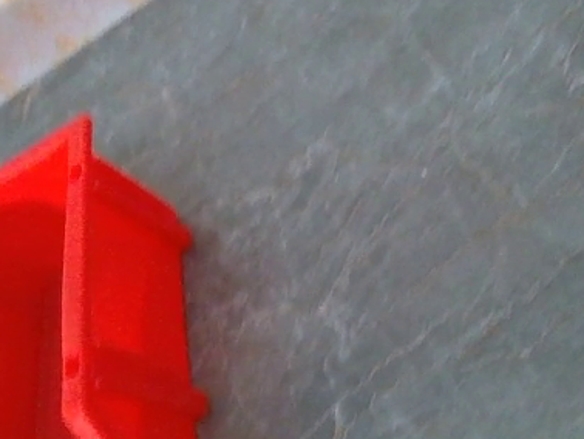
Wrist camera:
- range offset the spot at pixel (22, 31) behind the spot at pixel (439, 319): 0.256 m
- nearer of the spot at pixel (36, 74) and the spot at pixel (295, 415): the spot at pixel (295, 415)
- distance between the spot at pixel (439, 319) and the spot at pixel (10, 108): 0.407 m
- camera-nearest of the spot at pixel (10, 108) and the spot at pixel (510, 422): the spot at pixel (510, 422)
